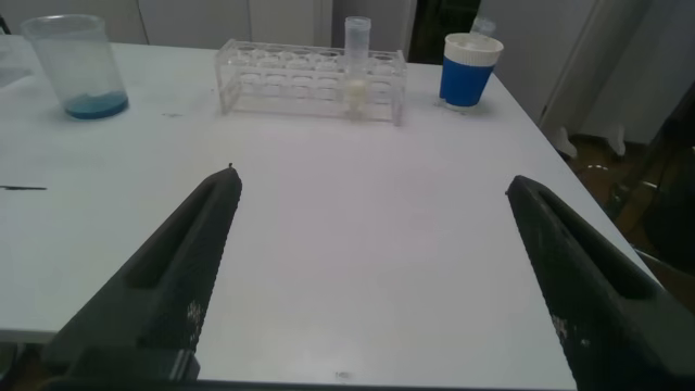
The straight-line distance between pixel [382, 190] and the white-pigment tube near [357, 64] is 18 centimeters.
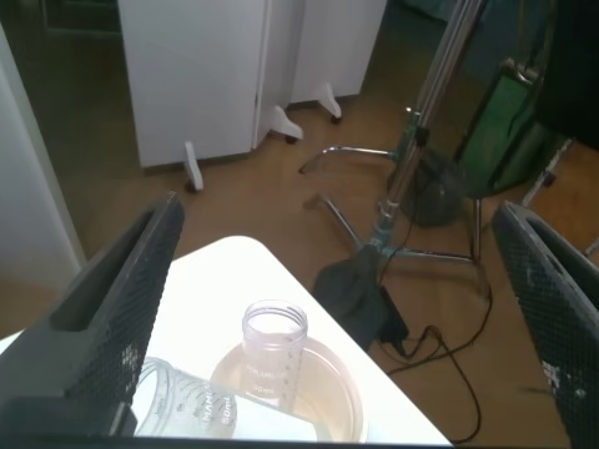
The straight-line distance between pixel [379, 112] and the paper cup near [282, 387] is 194 centimeters.
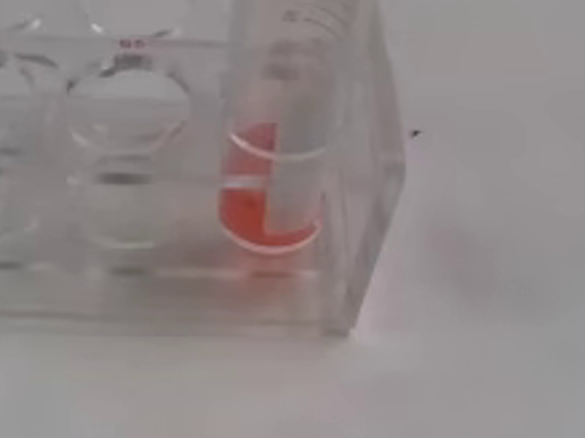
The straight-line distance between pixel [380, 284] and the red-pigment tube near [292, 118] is 7 centimeters.
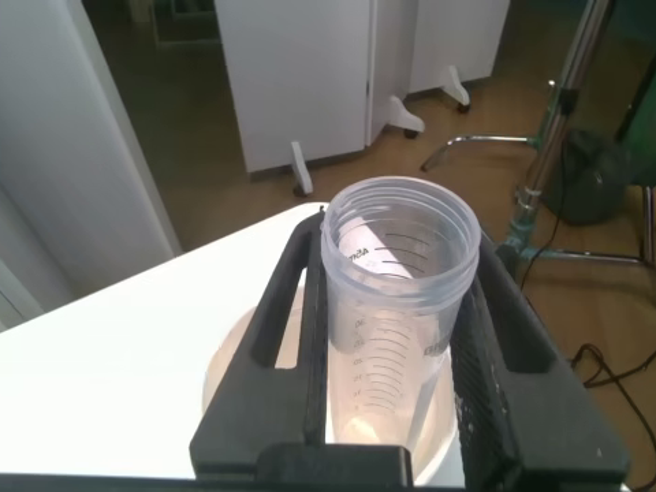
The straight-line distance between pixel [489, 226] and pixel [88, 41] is 107 centimeters.
